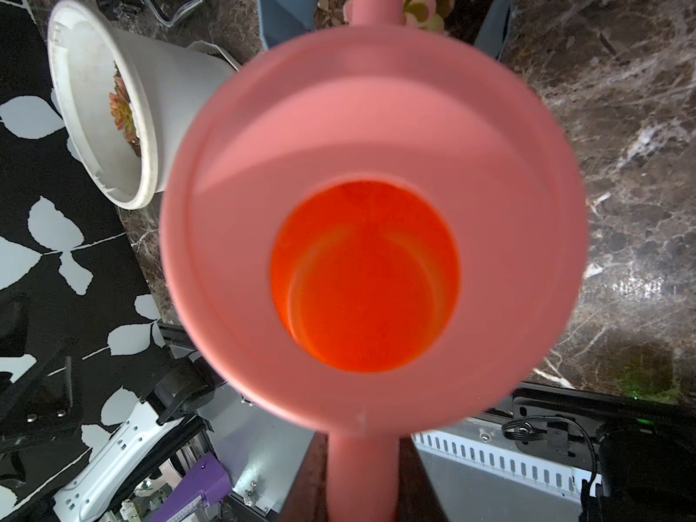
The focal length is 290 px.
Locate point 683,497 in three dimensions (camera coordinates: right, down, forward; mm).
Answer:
(228, 150, 187)

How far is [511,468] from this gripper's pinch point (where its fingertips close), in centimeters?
34.3

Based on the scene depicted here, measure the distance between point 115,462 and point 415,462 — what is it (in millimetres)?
607

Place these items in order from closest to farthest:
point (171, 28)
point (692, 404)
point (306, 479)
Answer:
point (306, 479), point (692, 404), point (171, 28)

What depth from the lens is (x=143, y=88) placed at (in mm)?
254

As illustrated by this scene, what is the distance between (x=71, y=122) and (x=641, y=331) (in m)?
0.573

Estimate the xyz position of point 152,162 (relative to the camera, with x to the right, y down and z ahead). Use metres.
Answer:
(-0.174, -0.081, 0.267)

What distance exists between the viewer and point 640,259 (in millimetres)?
214

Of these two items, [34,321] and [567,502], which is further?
[34,321]

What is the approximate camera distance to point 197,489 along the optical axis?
2.721 feet

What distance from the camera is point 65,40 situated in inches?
11.29

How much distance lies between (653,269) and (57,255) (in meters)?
0.927

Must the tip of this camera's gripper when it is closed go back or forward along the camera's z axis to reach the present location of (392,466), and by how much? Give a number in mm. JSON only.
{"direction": "back", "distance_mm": 38}

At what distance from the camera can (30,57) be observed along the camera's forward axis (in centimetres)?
60.4

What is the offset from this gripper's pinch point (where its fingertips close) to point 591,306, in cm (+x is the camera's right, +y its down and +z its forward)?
(20.4, -1.7, 14.7)

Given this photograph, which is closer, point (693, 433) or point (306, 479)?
point (306, 479)

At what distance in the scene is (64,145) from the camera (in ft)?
2.088

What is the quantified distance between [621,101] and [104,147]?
48.8 cm

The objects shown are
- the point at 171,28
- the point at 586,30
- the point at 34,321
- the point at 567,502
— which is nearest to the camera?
the point at 586,30

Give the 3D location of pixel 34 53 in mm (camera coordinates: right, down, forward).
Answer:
(-618, -381, 608)

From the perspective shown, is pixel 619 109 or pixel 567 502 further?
pixel 567 502

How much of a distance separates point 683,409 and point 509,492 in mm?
201

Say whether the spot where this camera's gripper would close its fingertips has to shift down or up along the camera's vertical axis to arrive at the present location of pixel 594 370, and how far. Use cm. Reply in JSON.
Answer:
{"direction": "down", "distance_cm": 3.9}

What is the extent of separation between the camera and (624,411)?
0.795ft

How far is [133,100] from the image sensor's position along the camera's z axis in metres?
0.246

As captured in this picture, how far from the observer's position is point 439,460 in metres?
0.382

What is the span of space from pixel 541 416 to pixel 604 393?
0.191 ft
